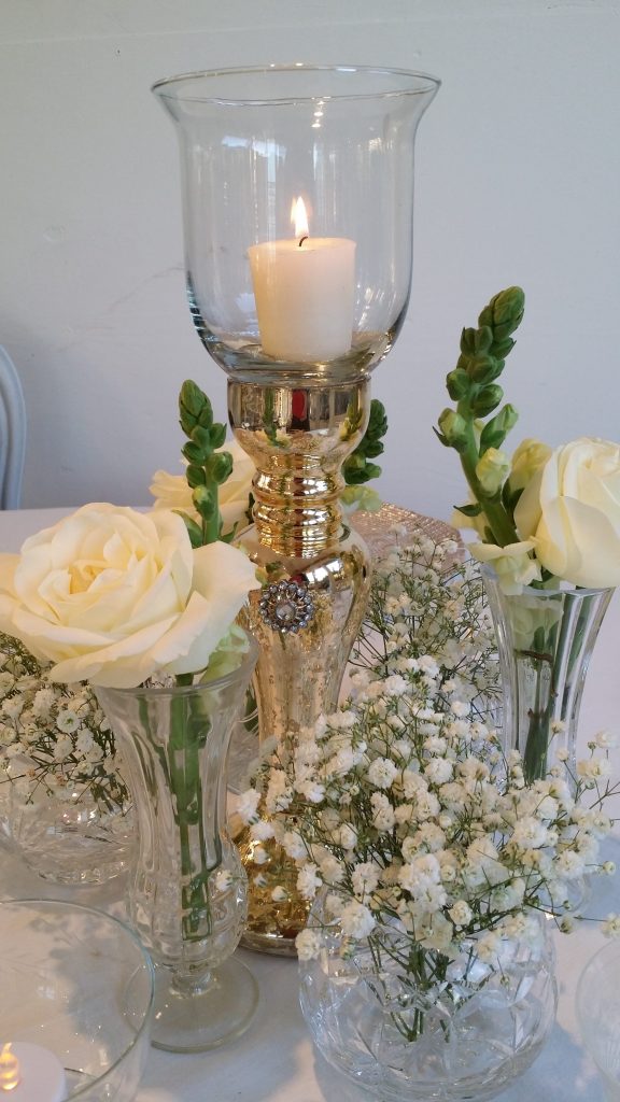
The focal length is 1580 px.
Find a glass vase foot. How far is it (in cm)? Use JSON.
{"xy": [203, 1007], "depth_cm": 63.6}
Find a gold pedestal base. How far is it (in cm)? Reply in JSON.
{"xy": [299, 588], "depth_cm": 67.5}
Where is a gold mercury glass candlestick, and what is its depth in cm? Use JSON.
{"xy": [299, 356], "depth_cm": 64.3}
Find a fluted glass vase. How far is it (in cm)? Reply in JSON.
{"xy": [186, 855], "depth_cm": 61.6}
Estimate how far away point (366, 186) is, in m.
0.643
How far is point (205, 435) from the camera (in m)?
0.608
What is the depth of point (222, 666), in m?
0.593
